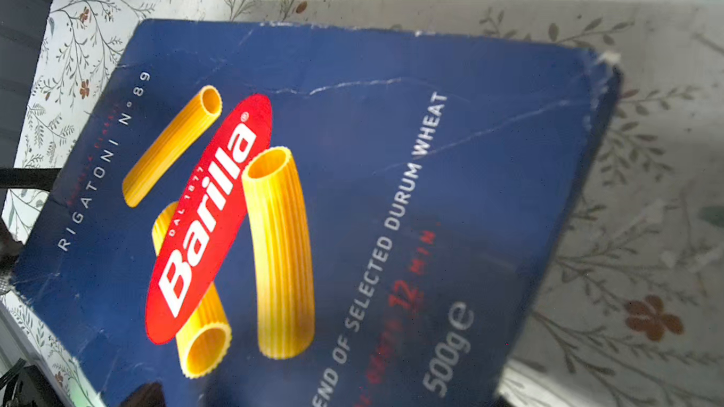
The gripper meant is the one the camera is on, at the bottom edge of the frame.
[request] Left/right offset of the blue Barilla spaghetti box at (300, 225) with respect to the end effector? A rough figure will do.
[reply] My estimate is 3 mm to the left.
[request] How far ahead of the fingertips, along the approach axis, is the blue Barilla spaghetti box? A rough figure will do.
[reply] 31 mm more.
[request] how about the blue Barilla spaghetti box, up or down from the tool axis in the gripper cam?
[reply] Head up to aim at the blue Barilla spaghetti box.
